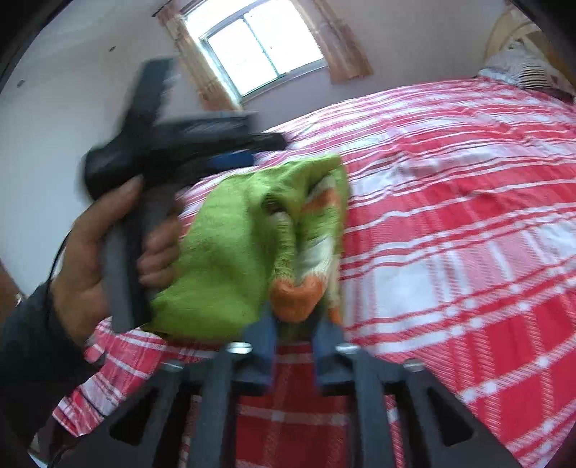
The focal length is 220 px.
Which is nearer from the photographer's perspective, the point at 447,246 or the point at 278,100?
the point at 447,246

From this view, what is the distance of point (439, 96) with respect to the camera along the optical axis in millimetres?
461

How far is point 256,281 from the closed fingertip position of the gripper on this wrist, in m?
0.03

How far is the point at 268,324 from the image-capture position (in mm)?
94

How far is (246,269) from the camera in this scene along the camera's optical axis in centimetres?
14.4

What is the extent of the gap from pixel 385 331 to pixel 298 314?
6.4cm

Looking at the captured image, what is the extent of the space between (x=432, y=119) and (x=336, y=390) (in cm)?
49.6

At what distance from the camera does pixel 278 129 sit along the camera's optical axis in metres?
1.04

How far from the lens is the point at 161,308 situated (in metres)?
0.14

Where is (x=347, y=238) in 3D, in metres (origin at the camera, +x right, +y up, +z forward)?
(0.054, 0.009, 0.202)

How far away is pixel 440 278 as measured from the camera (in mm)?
127

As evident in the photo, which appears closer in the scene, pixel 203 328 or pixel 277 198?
pixel 203 328

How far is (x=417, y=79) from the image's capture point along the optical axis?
1.25 metres

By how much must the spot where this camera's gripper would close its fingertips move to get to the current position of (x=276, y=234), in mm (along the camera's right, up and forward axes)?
(-10, 45, 16)

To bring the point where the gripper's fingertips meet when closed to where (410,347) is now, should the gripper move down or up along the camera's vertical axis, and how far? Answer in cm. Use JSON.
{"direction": "down", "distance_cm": 2.2}

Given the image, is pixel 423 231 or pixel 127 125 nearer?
pixel 127 125

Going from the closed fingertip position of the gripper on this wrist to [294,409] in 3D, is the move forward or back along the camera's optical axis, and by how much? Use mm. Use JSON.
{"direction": "back", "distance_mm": 23}

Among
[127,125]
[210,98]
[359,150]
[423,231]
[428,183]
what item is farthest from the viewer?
[210,98]

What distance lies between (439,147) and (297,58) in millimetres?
2038

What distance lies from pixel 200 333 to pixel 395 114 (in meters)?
0.60

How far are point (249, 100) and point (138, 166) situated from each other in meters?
2.21

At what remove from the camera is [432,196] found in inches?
7.42

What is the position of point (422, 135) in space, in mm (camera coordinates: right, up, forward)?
(226, 191, 290)

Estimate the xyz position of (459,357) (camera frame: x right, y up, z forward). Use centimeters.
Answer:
(9.5, -6.1, 8.4)

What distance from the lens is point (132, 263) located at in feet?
0.42

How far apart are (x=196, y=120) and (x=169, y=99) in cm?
269.4

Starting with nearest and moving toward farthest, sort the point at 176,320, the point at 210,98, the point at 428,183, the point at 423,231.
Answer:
1. the point at 176,320
2. the point at 423,231
3. the point at 428,183
4. the point at 210,98
